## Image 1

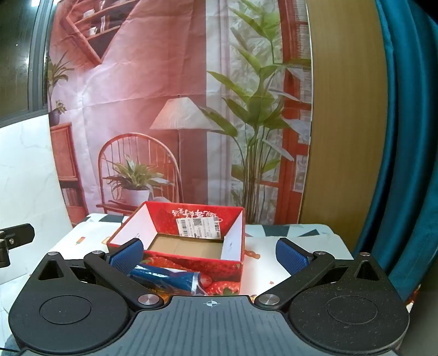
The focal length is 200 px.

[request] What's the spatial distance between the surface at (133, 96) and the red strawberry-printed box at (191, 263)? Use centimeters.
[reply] 66.6 centimetres
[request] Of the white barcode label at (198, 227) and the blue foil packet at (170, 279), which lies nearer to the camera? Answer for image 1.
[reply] the blue foil packet
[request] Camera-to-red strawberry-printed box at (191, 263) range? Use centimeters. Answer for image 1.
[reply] 38.5 centimetres
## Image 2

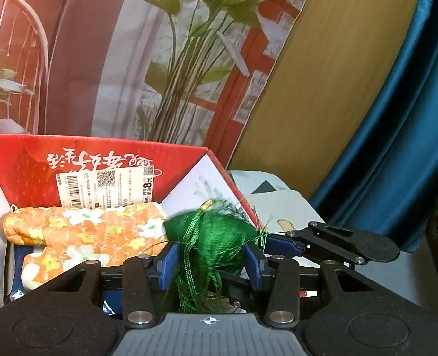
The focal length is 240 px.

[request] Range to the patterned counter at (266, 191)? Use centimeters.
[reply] 57.7 centimetres
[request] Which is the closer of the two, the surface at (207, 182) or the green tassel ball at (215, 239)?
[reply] the green tassel ball at (215, 239)
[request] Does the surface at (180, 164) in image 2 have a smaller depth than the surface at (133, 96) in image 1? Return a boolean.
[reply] true
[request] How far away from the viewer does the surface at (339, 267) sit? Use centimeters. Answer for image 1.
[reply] 7.3 centimetres
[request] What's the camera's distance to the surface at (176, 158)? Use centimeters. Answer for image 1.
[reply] 79.5 centimetres
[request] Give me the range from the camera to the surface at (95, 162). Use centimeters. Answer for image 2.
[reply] 26.1 centimetres
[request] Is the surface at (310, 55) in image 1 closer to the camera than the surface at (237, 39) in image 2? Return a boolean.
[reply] false
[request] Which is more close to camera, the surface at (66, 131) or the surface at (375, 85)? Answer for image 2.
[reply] the surface at (66, 131)
